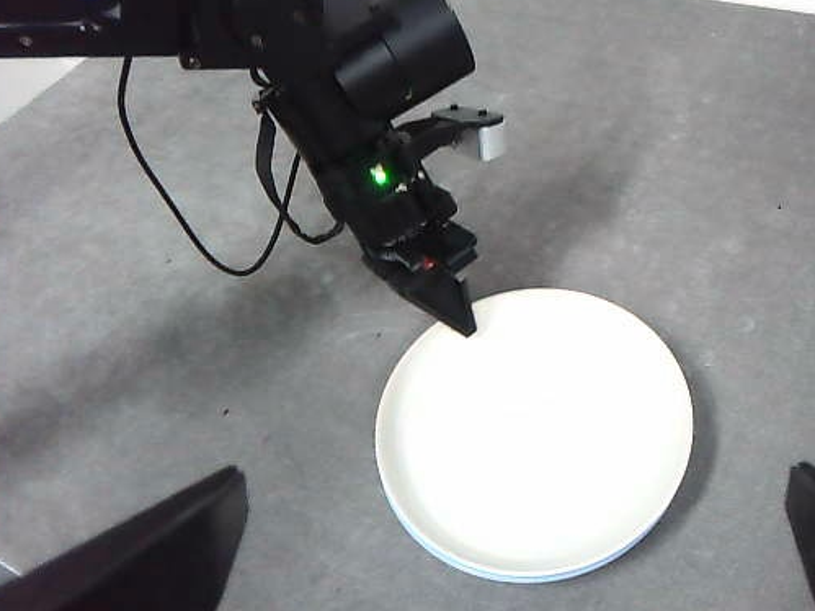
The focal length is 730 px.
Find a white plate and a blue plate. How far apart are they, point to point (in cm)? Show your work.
White plate: pixel (536, 420), depth ≈ 50.2 cm
Blue plate: pixel (520, 574), depth ≈ 42.5 cm
Gap across the image ≈ 7.8 cm
Depth gap = 50.2 - 42.5 = 7.7 cm
Distance = √(gap across the image² + depth gap²) = √(7.8² + 7.7²) = 11.0 cm
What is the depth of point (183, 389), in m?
0.552
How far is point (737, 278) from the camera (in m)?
0.569
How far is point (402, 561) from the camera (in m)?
0.458
